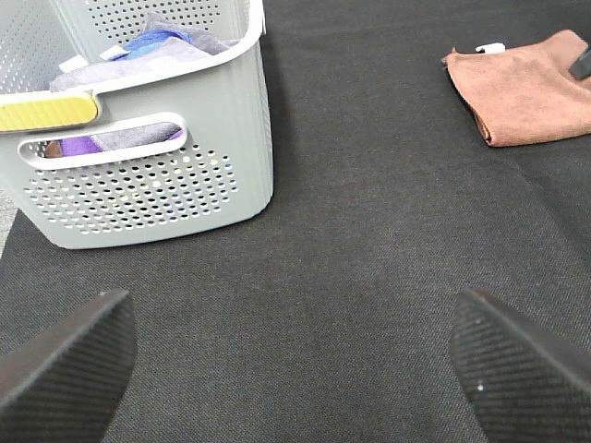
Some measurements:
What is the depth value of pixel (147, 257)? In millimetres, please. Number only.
429
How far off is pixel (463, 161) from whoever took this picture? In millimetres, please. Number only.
471
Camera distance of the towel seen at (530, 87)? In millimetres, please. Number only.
509
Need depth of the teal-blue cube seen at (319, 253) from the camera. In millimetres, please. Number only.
Teal-blue cube not found
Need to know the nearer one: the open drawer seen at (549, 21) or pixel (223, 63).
Not in the image
